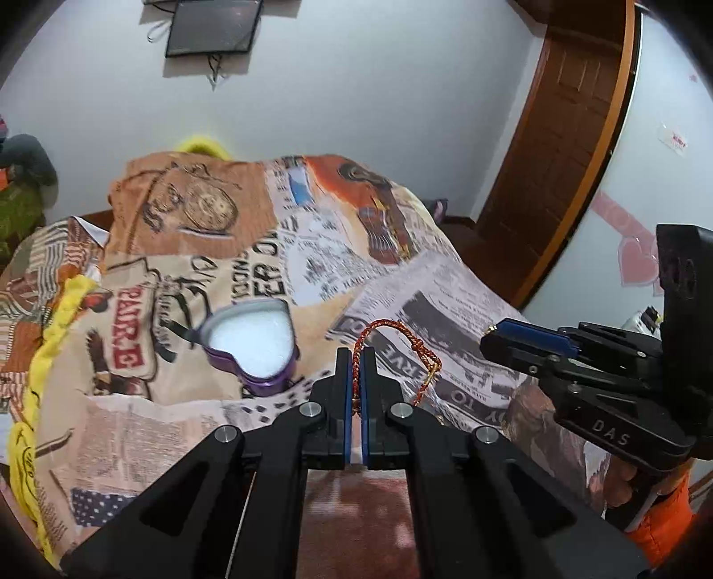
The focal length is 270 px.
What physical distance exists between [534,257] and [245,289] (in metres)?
1.916

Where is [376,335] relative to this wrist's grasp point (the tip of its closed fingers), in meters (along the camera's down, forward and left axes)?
(0.014, 0.141, -0.020)

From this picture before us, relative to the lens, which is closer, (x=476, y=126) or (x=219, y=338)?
(x=219, y=338)

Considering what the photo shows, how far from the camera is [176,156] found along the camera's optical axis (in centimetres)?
50.0

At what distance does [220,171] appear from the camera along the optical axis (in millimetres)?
578

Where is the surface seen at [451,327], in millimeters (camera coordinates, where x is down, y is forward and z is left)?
(52, 330, -119)

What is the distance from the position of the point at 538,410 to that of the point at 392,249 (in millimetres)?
371

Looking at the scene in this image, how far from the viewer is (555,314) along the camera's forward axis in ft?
3.396

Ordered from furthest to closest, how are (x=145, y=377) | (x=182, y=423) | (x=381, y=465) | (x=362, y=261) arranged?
(x=362, y=261) > (x=145, y=377) > (x=182, y=423) > (x=381, y=465)

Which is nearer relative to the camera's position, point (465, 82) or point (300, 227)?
point (300, 227)

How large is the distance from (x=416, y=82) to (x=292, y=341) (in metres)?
1.608

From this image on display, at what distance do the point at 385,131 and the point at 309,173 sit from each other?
3.117ft

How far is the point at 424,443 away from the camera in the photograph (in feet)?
0.206

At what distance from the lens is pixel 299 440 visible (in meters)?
0.067

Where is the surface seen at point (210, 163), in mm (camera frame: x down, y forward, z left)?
(-307, 561, 366)

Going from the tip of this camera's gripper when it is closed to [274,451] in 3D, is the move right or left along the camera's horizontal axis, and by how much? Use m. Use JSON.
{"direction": "left", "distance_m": 0.022}

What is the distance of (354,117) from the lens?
127.1 centimetres

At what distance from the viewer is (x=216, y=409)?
0.208 metres

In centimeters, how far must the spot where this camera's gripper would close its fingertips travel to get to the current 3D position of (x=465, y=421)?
14.4

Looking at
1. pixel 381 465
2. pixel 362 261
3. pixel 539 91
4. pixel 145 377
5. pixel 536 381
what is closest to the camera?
pixel 381 465

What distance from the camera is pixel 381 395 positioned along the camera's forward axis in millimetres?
90

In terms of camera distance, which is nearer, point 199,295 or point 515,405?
point 515,405

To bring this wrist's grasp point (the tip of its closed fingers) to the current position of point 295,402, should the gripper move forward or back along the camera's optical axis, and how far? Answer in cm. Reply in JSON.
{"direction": "forward", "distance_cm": 9.0}

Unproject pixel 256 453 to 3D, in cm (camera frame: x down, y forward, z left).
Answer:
(4.7, 6.3, 2.9)

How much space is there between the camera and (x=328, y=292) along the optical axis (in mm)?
345

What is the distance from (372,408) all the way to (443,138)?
6.196 feet

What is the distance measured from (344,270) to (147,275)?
34.4 cm
